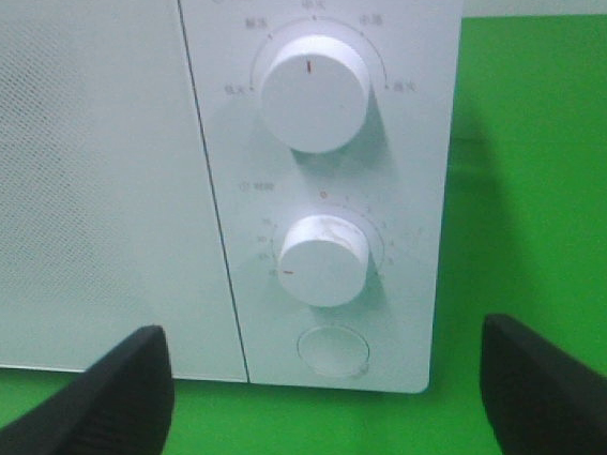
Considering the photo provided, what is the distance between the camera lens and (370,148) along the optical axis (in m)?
0.199

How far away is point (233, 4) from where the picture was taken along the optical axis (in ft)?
0.582

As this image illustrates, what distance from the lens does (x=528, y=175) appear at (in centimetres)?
46.5

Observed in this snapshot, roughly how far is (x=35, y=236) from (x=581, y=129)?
19.83 inches

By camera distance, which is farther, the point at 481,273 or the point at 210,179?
the point at 481,273

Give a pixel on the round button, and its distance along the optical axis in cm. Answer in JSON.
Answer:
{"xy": [333, 350], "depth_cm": 26.5}

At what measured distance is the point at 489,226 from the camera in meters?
0.405

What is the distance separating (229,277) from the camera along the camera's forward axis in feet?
0.817

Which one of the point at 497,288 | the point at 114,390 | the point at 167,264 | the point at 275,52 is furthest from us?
the point at 497,288

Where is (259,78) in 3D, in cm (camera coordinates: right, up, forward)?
(-1.6, 5.3, 19.0)

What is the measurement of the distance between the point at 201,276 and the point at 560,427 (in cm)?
18.4

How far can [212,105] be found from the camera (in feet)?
0.654

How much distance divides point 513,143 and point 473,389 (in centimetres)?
30.4

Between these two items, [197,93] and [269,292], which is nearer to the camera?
[197,93]

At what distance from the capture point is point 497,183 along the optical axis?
45.5 centimetres

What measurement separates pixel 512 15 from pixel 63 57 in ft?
2.658

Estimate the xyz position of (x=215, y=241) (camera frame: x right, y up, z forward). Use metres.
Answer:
(-0.038, -0.006, 0.236)

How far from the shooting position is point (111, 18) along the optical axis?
187mm
